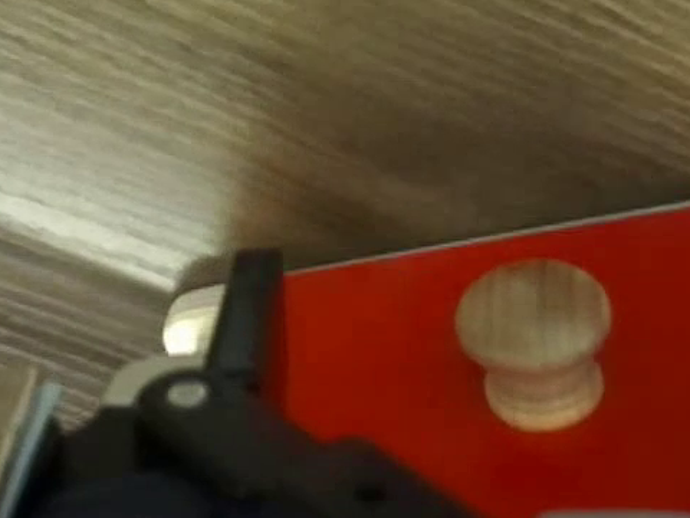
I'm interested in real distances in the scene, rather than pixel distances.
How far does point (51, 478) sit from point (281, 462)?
0.03 meters

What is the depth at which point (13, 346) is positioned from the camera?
242 mm

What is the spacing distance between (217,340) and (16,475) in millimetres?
32

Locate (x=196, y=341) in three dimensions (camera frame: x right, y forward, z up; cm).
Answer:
(-3.0, 21.8, -1.7)

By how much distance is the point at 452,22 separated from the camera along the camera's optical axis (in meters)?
0.19

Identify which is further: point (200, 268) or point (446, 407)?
point (200, 268)

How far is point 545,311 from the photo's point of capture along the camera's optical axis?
0.17 meters

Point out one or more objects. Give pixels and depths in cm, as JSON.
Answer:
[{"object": "knob", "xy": [535, 324], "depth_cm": 16.8}]

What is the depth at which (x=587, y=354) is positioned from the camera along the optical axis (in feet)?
0.53

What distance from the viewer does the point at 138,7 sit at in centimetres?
19.6

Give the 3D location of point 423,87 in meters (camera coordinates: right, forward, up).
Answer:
(0.015, 0.202, 0.033)

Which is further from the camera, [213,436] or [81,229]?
[81,229]

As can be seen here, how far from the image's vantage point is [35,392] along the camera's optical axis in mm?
115

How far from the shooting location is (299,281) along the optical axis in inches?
8.38

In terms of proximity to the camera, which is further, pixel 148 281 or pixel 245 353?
pixel 148 281

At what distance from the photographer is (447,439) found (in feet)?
0.54
